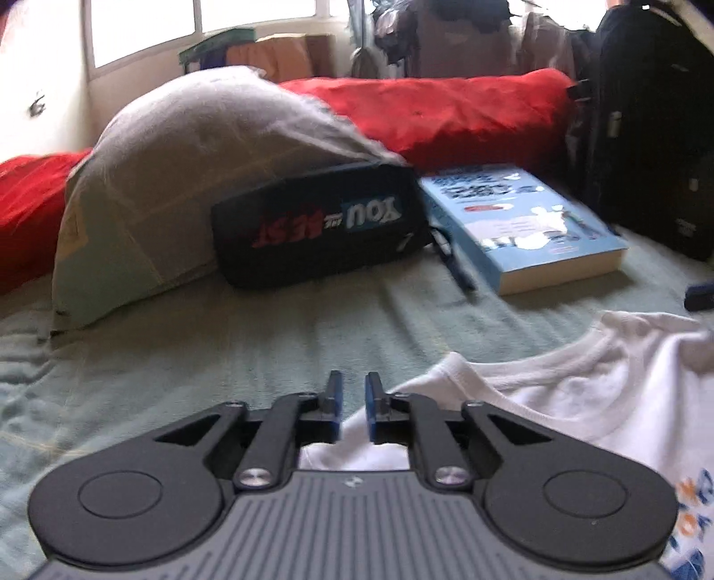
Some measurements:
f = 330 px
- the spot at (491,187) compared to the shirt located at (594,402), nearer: shirt located at (594,402)
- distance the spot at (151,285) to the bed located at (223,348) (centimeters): 12.3
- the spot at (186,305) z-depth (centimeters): 28.8
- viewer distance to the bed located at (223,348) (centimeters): 24.5
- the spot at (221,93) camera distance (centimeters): 34.7
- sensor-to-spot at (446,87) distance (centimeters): 60.3
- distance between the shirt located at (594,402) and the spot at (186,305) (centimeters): 34.8
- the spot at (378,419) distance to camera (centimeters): 10.1
